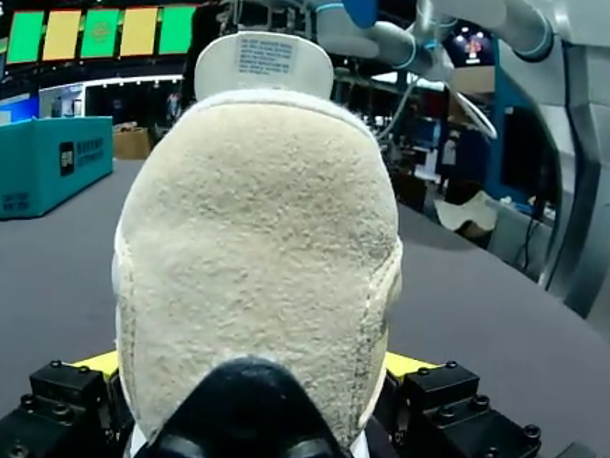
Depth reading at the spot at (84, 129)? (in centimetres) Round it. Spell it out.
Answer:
Forty-one centimetres
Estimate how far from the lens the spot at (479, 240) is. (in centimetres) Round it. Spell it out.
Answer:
One hundred ninety centimetres
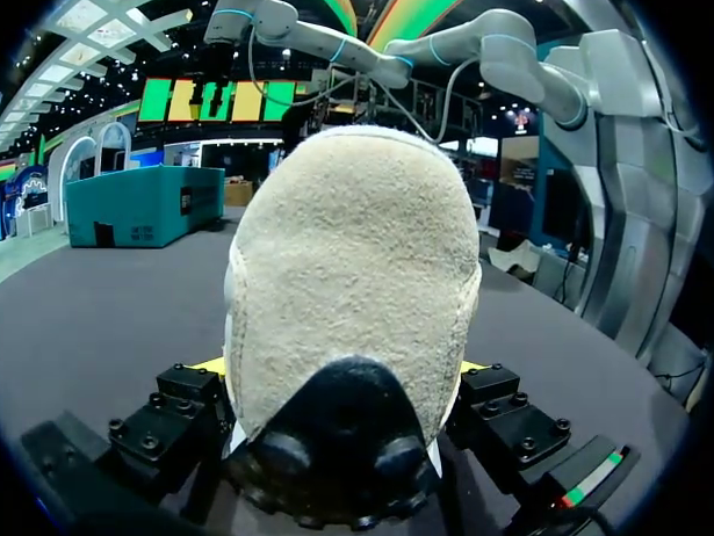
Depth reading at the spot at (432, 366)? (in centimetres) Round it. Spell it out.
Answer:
Five centimetres
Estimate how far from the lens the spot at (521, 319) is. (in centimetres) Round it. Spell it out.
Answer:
Twenty-three centimetres
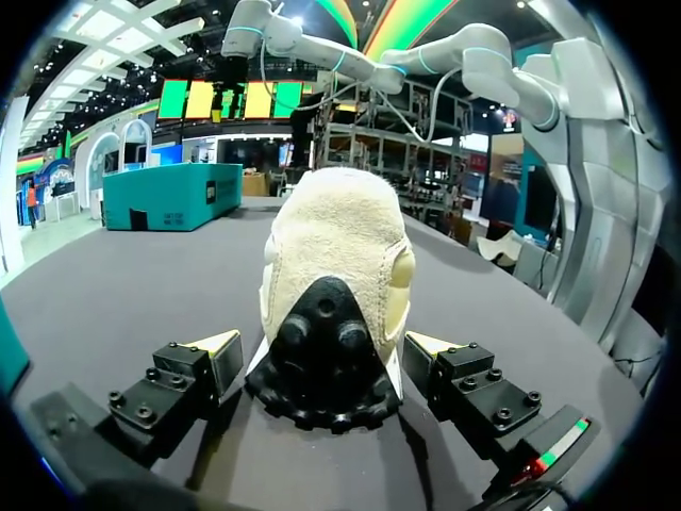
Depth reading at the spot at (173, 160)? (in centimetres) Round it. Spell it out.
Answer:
Four hundred fifty-one centimetres
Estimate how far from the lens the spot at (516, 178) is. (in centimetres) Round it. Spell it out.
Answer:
Two hundred fifty-eight centimetres
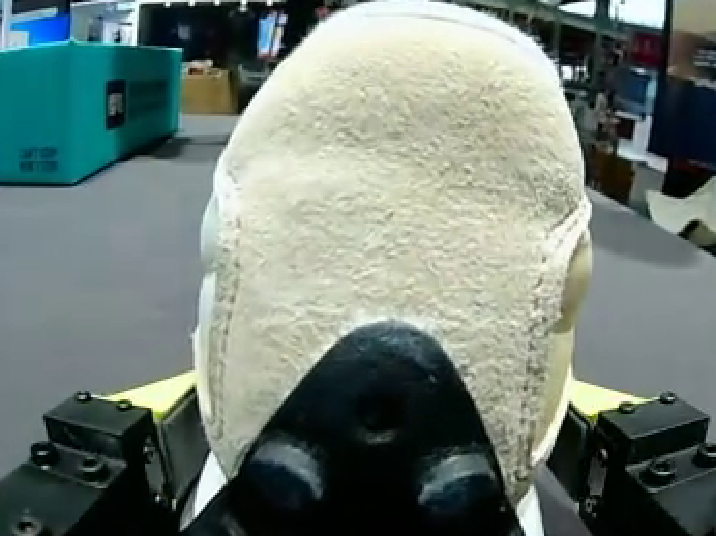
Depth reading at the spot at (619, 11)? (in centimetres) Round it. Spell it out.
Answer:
Two hundred seventeen centimetres
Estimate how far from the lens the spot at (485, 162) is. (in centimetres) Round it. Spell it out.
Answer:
Four centimetres
